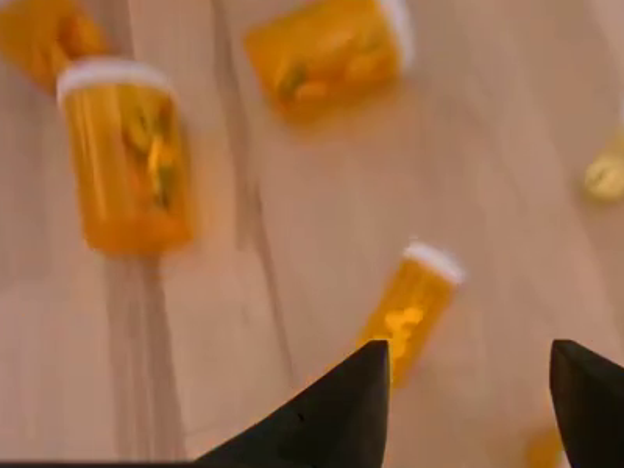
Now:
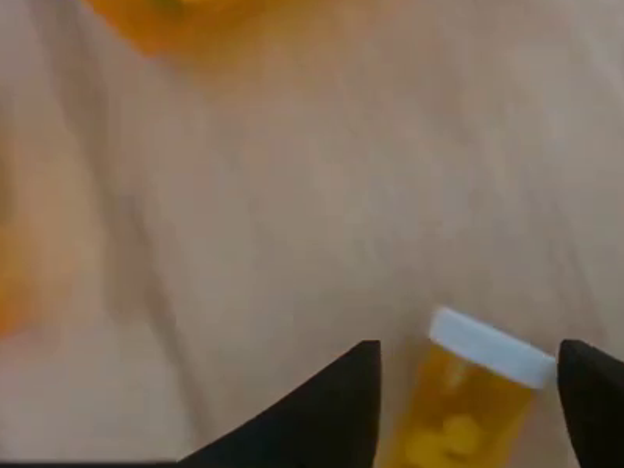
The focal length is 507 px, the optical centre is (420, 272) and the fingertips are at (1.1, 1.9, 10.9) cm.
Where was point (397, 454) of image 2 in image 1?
[379, 320]
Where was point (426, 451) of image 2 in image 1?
[393, 323]
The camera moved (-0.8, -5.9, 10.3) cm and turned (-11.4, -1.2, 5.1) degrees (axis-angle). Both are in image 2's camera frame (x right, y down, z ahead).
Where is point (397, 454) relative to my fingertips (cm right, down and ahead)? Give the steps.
In image 1: (379, 320)
Lens distortion: small
Corrected for the turn = (379, 320) rotated by (11.4, 1.2, -5.1) degrees = (390, 222)
Shift in y = 222 − 454 = -232 px
Pixels from centre = 222 − 272 = -50 px
Depth = (focal length × move down − pixels from centre × move ahead) ÷ shift = (507 × (-5.9) − (-50) × 10.3) ÷ (-232) = (-2991.3 − (-515)) ÷ (-232) = -2476.3 ÷ (-232) = 10.7 cm
Right of the camera = (x − centre x) × depth ÷ focal length = (397 − 420) × 10.7 ÷ 507 = -0.5 cm
Down from the camera = (y − centre y) × depth ÷ focal length = (454 − 272) × 10.7 ÷ 507 = 3.8 cm
From the fingertips = (right, down, depth) − fingertips = (-0.5, 3.8, 10.7) − (1.1, 1.9, 10.9) = (-1.6, 1.9, -0.2) cm
Would closing now pinch that exact spot? no
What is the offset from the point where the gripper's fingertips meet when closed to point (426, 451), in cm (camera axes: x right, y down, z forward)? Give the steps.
In image 1: (393, 323)
Lens distortion: small
Corrected for the turn = (393, 323) rotated by (11.4, 1.2, -5.1) degrees = (404, 224)
Shift in y = 224 − 451 = -227 px
Pixels from centre = 224 − 272 = -48 px
Depth = (focal length × move down − pixels from centre × move ahead) ÷ shift = (507 × (-5.9) − (-48) × 10.3) ÷ (-227) = (-2991.3 − (-494.4)) ÷ (-227) = -2496.9 ÷ (-227) = 11.0 cm
Right of the camera = (x − centre x) × depth ÷ focal length = (426 − 420) × 11.0 ÷ 507 = 0.1 cm
Down from the camera = (y − centre y) × depth ÷ focal length = (451 − 272) × 11.0 ÷ 507 = 3.9 cm
From the fingertips = (right, down, depth) − fingertips = (0.1, 3.9, 11.0) − (1.1, 1.9, 10.9) = (-1.0, 2.0, 0.1) cm
Would closing now pinch that exact spot? no
